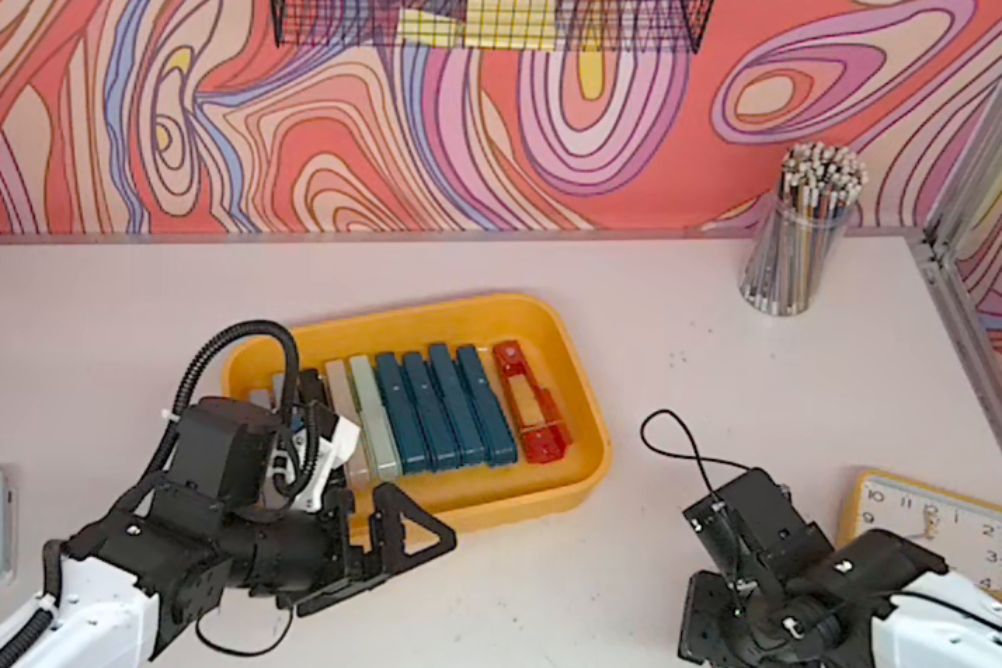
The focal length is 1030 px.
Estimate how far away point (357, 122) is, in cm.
115.8
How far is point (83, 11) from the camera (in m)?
1.039
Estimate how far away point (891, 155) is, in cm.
119.1
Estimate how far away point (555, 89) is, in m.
1.129
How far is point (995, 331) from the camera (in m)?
1.195
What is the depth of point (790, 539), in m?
0.673
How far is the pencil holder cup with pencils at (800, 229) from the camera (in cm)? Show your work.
Real size: about 19.9 cm
Edge pixels: (768, 313), (832, 145)
Size in pixels = sqrt((832 - 768)^2 + (313 - 145)^2) = 180 px
Distance from the camera = focal length * real size / size in pixels = 1030 * 19.9 / 180 = 113.9 cm
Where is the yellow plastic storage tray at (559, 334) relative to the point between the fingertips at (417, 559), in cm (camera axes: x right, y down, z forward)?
14.7, -17.5, 25.5
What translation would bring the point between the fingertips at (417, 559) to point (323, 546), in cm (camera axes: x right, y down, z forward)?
-6.7, -2.5, -7.3
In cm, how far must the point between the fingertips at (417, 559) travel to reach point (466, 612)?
16.1
